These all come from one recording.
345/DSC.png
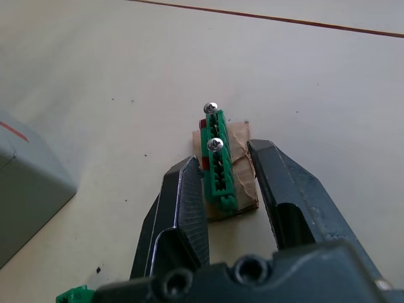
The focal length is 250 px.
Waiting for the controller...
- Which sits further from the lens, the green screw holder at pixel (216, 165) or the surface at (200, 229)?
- The green screw holder at pixel (216, 165).
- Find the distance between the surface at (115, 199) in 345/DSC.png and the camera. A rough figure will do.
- 133 mm.
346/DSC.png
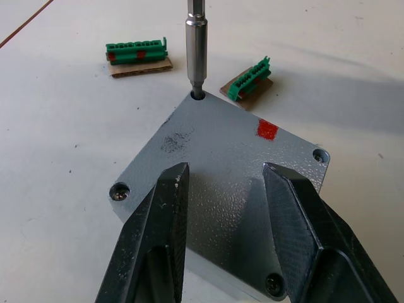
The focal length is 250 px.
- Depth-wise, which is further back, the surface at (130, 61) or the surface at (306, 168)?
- The surface at (130, 61).
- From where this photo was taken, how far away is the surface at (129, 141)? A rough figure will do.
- 173 mm.
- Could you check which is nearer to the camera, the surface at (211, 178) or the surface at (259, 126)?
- The surface at (211, 178).
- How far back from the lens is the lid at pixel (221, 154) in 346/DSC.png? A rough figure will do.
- 109 mm.
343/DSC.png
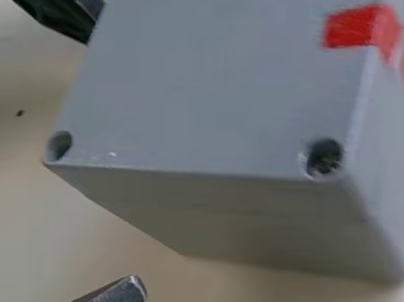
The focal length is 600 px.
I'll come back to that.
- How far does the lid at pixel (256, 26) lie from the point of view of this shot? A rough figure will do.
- 132 mm.
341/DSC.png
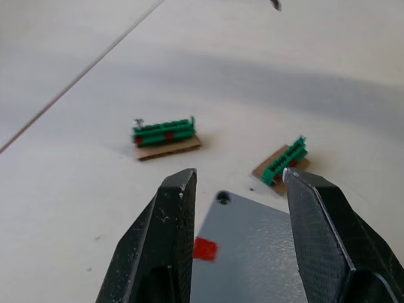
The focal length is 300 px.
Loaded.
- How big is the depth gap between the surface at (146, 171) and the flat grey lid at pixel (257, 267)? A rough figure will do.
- 97 mm.
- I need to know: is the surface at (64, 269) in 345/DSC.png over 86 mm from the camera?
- Yes.
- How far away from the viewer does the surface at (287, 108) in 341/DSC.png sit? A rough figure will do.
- 283 mm.
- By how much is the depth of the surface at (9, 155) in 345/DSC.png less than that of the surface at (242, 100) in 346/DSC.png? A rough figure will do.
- 98 mm.
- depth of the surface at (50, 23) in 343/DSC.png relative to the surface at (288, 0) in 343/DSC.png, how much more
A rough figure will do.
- 78 mm.
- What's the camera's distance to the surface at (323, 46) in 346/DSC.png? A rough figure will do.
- 260 mm.
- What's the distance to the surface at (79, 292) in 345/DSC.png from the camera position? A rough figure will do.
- 94 mm.
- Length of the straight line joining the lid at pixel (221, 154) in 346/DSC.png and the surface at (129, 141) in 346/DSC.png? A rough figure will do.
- 87 mm.
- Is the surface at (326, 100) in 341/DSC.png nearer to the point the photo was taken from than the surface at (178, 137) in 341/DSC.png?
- No.
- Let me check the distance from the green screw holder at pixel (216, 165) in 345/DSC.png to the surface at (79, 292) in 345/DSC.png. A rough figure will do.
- 72 mm.
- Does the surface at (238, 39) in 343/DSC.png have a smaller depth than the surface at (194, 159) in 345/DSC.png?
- No.
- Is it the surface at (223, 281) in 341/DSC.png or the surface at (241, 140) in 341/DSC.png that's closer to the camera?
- The surface at (223, 281) in 341/DSC.png.
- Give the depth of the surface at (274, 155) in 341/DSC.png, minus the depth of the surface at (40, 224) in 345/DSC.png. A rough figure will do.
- 103 mm.
